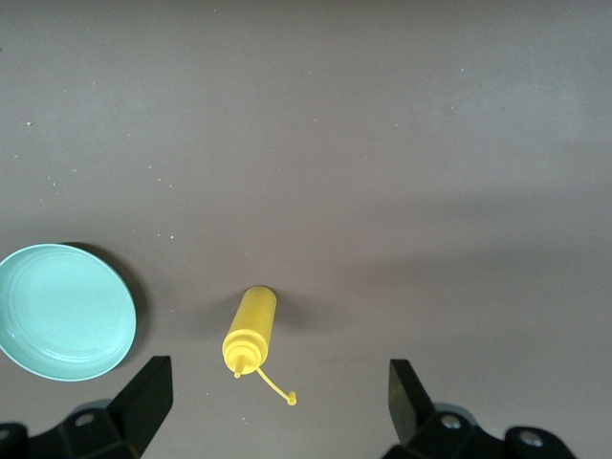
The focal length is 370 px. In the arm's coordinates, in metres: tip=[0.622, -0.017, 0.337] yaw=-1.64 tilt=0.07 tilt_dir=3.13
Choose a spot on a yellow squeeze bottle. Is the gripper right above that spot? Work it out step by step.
Yellow squeeze bottle: pixel (247, 339)
Where the gripper would land: (296, 228)
Error right in the picture ≈ -0.049 m
Error up in the picture ≈ -0.089 m
Picture right, in the arm's axes = (cos(yaw), sin(yaw)) = (cos(-1.64), sin(-1.64)) = (-0.069, -0.998)
Picture up, in the arm's axes = (-sin(yaw), cos(yaw)) = (0.998, -0.069)
Move = error right × picture right + error up × picture up = -0.049 × (-0.069, -0.998) + (-0.089) × (0.998, -0.069) = (-0.085, 0.055) m
Target = tip + move = (0.622, -0.017) + (-0.085, 0.055) = (0.537, 0.038) m
Distance to move = √((-0.085)² + 0.055²) = 0.101 m
Lined up (within 0.02 m)? 0.101 ≥ 0.02, so no
